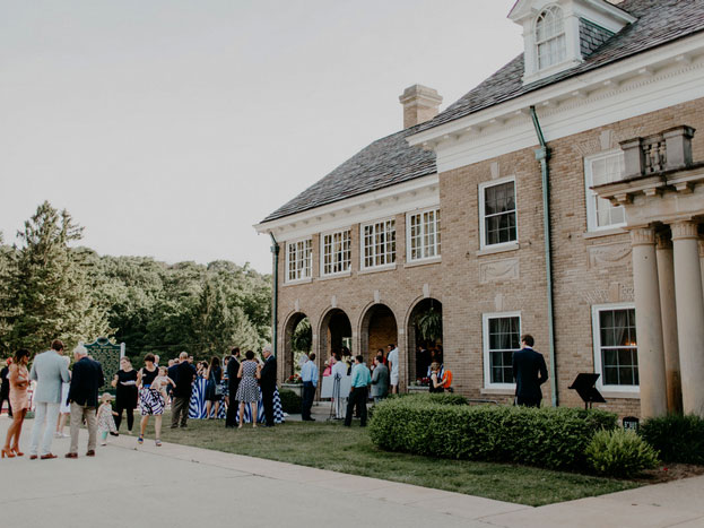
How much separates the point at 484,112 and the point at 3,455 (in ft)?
42.5

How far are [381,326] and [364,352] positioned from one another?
2.75 metres

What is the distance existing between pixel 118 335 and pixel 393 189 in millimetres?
48774

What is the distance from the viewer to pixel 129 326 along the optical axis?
64.1m

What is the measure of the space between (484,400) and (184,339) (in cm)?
4423

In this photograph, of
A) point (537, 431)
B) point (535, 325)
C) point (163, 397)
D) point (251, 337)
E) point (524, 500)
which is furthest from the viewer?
point (251, 337)

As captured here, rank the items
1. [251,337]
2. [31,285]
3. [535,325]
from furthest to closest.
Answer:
[251,337]
[31,285]
[535,325]

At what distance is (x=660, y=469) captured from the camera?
9.35 meters

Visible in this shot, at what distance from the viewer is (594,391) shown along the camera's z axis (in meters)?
11.6

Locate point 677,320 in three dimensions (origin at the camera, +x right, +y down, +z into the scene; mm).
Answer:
(5566, 967, 11353)

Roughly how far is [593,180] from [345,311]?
11.6 m

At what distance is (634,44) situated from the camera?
14.8 meters

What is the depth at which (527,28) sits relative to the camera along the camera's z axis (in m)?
17.2

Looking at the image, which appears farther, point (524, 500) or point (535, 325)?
point (535, 325)

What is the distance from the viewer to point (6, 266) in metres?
50.4

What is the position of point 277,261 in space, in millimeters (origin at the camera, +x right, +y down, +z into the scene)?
(-3168, -96, 27853)

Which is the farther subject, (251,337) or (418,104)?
(251,337)

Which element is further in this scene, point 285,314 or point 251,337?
point 251,337

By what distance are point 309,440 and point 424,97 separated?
1861 cm

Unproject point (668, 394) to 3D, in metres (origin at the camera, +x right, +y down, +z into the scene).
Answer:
(5.49, 2.26, 11.52)

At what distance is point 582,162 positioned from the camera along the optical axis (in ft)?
49.7

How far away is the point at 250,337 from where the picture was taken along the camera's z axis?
57566mm

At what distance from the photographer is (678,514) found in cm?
673
